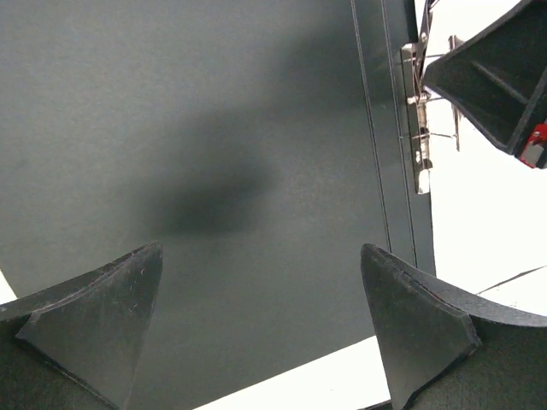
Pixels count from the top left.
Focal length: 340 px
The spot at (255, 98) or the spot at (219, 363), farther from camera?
Probably the spot at (219, 363).

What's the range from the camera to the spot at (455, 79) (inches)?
Roughly 7.2 in from the viewpoint.

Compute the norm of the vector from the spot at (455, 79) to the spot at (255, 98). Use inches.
Roughly 4.4 in in a straight line.

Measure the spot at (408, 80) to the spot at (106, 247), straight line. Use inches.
It's about 8.5 in.

